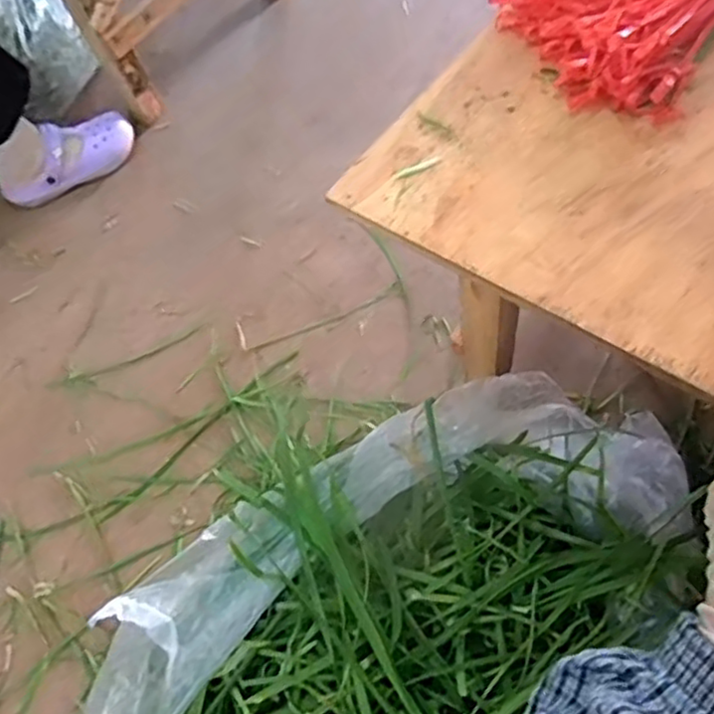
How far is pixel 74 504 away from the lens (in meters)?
0.958

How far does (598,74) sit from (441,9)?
0.989m

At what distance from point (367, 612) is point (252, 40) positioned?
4.115ft

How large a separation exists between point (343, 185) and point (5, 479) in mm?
758

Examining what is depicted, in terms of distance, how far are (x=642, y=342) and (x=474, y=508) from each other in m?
0.282

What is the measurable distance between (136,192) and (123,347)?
1.038 ft

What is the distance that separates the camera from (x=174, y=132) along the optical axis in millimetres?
1310

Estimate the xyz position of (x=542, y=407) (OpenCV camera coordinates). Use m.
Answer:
(0.159, 0.042, 0.554)

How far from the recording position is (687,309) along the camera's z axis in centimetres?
37.1

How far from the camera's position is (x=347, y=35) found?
1.355 m

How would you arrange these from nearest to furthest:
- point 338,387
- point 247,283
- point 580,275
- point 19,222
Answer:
point 580,275, point 338,387, point 247,283, point 19,222

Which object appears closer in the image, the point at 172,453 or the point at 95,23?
the point at 172,453

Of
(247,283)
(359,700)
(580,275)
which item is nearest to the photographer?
(580,275)

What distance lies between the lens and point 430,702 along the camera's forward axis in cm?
54.1

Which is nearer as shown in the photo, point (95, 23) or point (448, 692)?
point (448, 692)

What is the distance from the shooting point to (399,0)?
136.9 centimetres

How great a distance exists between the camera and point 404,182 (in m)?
0.458

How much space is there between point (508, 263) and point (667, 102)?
0.556 feet

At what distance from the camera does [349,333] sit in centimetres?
100.3

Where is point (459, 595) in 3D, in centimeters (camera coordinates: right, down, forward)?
(9.0, 20.0, 56.4)

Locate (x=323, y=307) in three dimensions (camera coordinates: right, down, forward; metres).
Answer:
(-0.043, -0.074, 1.033)

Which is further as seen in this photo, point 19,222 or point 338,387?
point 19,222

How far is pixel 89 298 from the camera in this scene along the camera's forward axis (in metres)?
1.140
